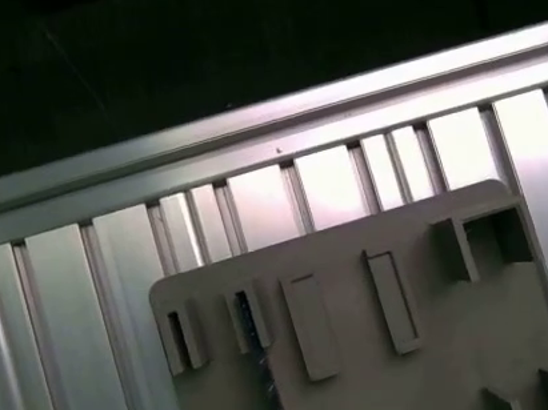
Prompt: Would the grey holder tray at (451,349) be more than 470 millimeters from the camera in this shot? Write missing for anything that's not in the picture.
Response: No.

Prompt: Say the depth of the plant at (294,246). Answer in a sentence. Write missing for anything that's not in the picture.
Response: missing

